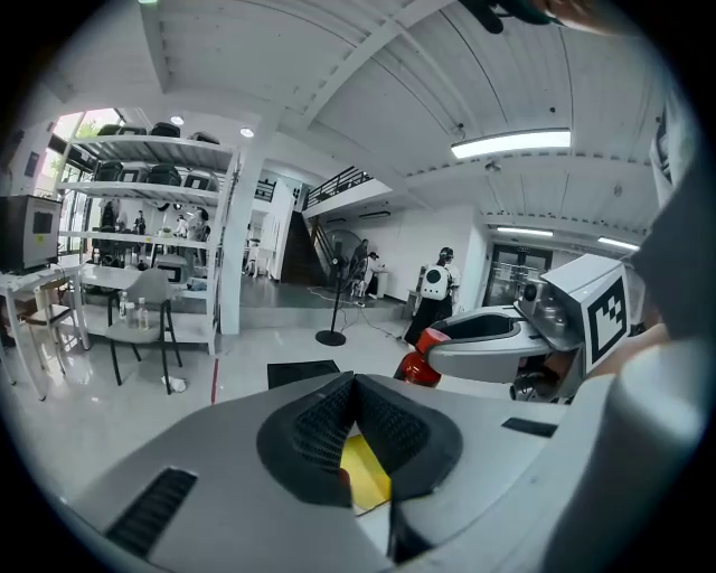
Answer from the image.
how far away is the surface at (329, 141) from the surface at (345, 159)
[m] 0.37 metres
Tell me the distance from the viewpoint to the surface at (205, 245). [m] 1.10 metres
Estimate the camera's range to the surface at (415, 280). [m] 4.00 metres
Depth to the surface at (329, 141), please. [m] 1.95 metres
Please tell me the depth of the surface at (345, 159) as seen from the camera. [m] 2.23 metres
Could you estimate how far the surface at (426, 229) is from the camera? [m] 3.83 metres
